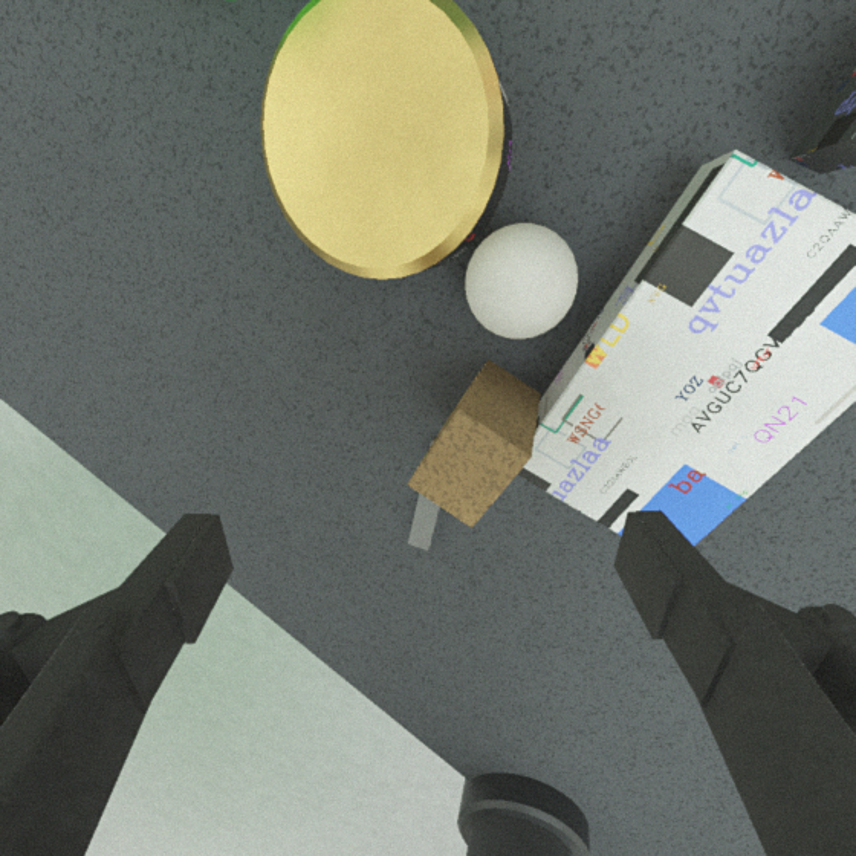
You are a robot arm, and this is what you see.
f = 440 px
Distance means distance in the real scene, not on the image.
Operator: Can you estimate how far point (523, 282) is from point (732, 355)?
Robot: around 0.07 meters
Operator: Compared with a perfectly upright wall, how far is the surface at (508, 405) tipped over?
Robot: around 0 deg
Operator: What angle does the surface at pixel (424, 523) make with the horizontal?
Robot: around 1 deg
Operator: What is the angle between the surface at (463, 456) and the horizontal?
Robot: around 0 deg
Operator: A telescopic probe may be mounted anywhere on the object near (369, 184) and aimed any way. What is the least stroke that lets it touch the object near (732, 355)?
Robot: around 0.05 meters
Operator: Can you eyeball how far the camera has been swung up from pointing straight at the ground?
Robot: around 28 deg
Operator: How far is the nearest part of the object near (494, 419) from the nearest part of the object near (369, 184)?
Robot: around 0.04 meters
